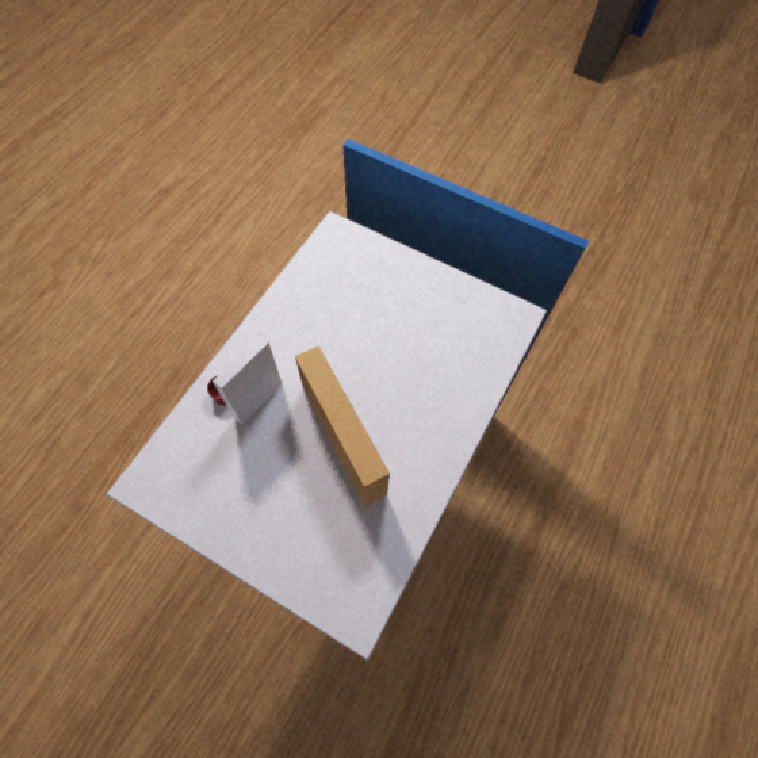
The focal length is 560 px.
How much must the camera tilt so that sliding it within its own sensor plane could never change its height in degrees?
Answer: 26
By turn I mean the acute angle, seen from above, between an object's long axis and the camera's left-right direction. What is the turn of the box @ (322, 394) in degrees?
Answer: 62
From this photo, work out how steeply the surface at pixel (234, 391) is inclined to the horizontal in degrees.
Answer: 90
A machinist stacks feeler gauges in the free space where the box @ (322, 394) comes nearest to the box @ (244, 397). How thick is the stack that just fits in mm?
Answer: 39
